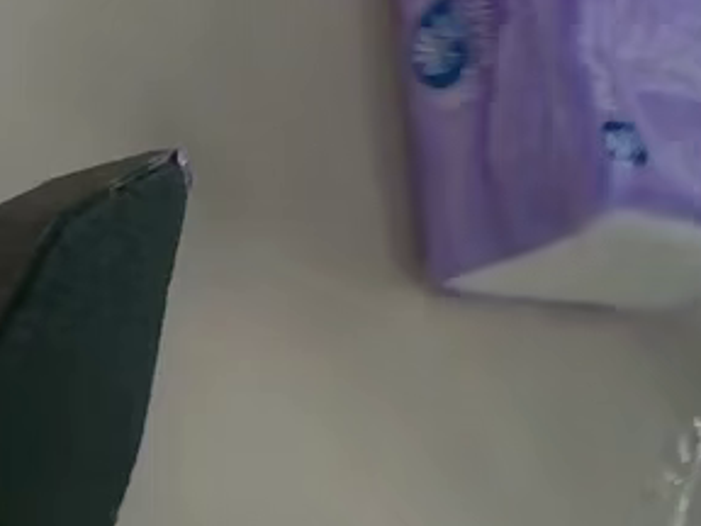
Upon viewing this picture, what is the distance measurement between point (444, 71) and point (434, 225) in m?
0.034

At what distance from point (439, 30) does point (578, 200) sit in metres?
0.058

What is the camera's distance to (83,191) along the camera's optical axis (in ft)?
0.277

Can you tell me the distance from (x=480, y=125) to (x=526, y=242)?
2.8cm

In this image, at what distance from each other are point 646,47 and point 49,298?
0.148 metres

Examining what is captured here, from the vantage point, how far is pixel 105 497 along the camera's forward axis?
8.3 centimetres

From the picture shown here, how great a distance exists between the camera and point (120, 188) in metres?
0.088

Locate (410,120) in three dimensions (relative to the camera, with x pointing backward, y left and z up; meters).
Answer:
(-0.211, -0.013, 0.032)

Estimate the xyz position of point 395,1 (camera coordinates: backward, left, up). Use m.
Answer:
(-0.220, -0.010, 0.061)

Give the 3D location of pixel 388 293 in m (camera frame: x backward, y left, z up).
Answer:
(-0.194, -0.008, -0.006)

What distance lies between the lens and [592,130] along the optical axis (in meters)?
0.170

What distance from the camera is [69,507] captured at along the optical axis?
0.251 feet

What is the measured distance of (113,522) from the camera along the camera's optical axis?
8.4 cm

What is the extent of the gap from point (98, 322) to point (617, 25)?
13.6cm

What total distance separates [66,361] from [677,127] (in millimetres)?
145

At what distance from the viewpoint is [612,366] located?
9.19 inches

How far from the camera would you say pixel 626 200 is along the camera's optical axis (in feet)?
0.548

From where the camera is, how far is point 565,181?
0.173 meters
